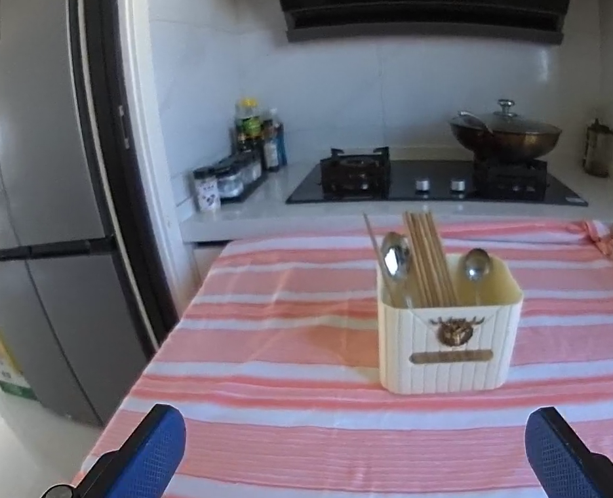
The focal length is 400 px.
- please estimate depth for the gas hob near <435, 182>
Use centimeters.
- Around 105.1cm.
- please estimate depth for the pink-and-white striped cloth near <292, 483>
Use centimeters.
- Around 35.9cm.
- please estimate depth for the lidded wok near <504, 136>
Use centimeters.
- Around 89.0cm.
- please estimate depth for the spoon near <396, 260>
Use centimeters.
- Around 50.2cm.
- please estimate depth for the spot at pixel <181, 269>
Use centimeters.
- Around 98.8cm.
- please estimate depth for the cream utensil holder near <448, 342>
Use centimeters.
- Around 41.2cm.
